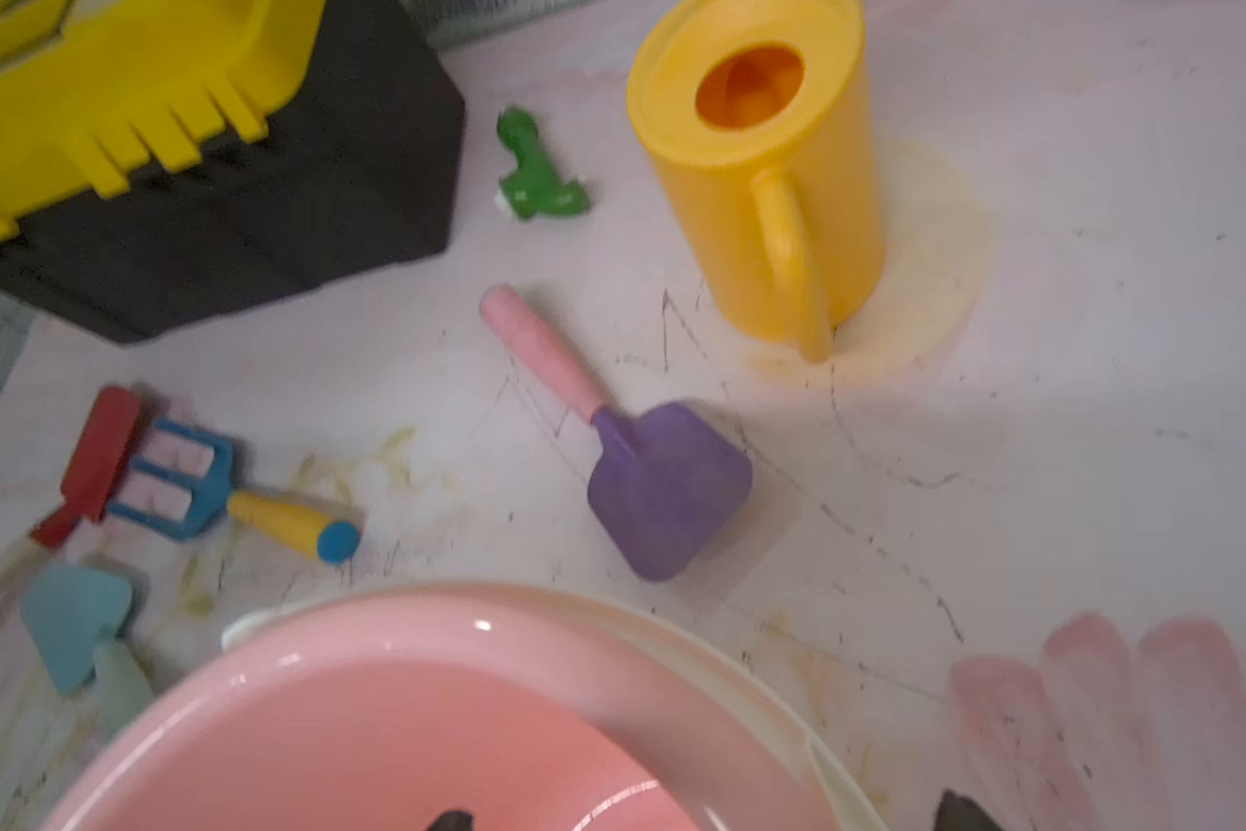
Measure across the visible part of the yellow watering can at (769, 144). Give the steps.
Physical size ≈ 8.7 cm
Edge pixels: (650, 155), (871, 135)
Apparent size = √((871 − 650)² + (155 − 135)²) = 222 px
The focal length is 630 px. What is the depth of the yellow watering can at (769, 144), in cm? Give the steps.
Depth = focal length × physical size ÷ apparent size = 630 × 8.7 ÷ 222 = 24.7 cm
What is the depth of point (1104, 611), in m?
0.248
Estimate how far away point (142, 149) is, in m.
0.332
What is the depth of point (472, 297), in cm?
42.0
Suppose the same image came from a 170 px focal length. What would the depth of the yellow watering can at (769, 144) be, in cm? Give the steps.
Depth = focal length × physical size ÷ apparent size = 170 × 8.7 ÷ 222 = 6.7 cm
